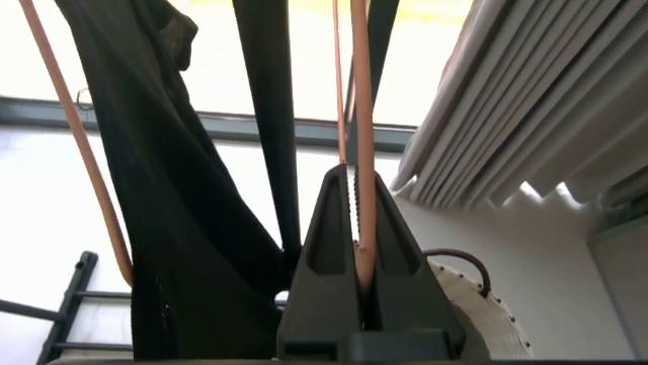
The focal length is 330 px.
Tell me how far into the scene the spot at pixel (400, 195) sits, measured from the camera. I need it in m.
1.30 metres

